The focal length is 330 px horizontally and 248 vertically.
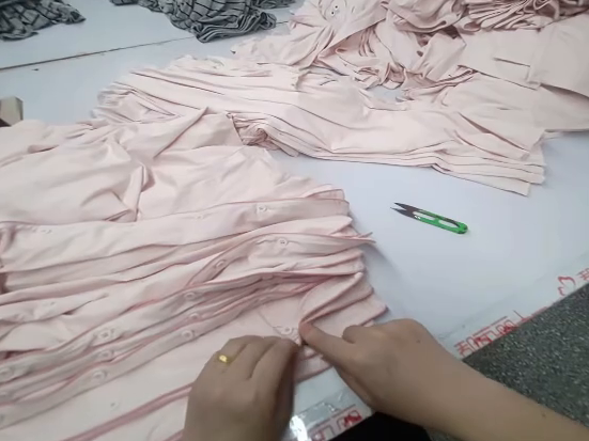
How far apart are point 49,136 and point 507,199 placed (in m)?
0.770

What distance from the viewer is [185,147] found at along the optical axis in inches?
21.12

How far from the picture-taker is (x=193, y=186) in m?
0.485

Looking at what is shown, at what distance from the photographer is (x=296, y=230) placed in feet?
1.390

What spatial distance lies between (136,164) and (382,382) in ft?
1.544

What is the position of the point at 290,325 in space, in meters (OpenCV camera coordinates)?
(-0.002, 0.140, 0.397)

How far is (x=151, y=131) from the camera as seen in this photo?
534 mm

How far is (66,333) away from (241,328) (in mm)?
174

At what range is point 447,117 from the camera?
0.547 metres

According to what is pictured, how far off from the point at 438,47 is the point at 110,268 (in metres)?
0.802

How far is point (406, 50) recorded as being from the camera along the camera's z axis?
670 mm

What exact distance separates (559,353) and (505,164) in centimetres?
104.5

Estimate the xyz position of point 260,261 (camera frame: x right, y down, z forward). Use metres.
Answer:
(-0.037, 0.056, 0.412)

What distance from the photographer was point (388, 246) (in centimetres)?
45.2

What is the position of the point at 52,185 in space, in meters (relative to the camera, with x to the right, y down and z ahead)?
(-0.311, -0.065, 0.454)

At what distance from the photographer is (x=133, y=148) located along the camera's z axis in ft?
1.738

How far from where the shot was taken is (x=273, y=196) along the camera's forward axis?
1.558 feet

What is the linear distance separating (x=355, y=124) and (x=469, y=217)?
28.0cm
